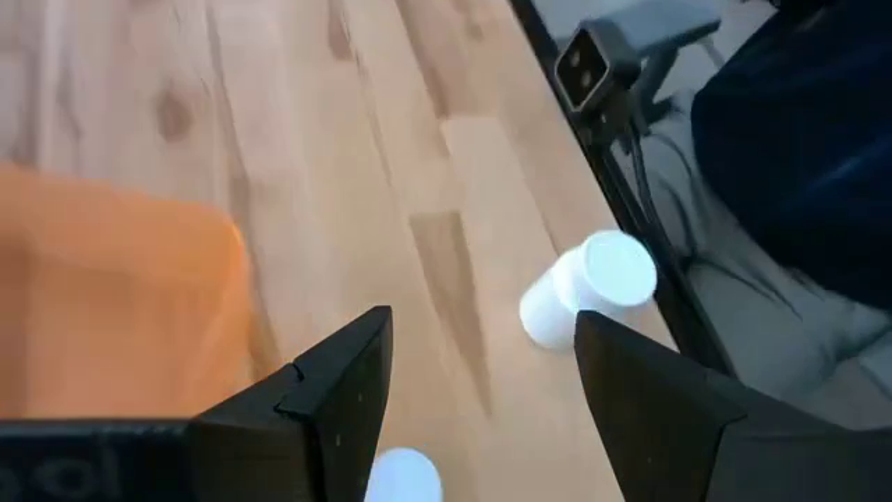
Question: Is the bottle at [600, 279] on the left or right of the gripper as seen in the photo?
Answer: right

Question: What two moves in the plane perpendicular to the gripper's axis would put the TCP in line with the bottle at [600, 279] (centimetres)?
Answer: right: 5.6 centimetres, down: 2.3 centimetres

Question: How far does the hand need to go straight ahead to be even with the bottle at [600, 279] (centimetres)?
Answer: about 8.7 centimetres

